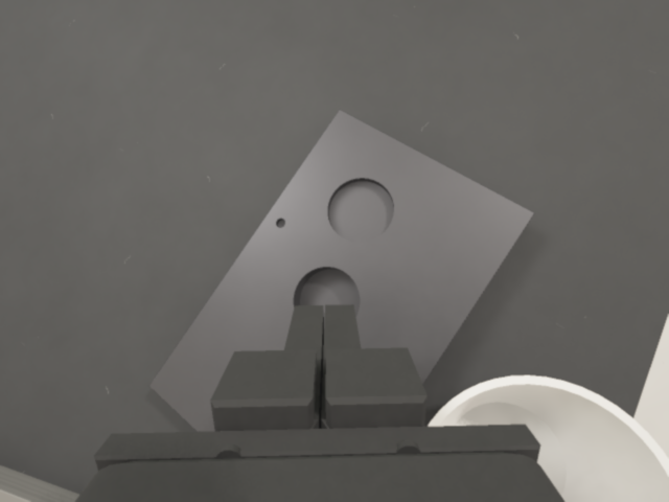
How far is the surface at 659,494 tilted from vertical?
21°.

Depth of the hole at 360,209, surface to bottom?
0.5 cm.

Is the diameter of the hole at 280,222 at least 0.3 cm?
Yes.

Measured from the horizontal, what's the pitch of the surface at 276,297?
0°.

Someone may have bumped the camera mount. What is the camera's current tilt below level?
76°.

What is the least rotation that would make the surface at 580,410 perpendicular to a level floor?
23°.

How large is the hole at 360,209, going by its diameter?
3.7 cm.

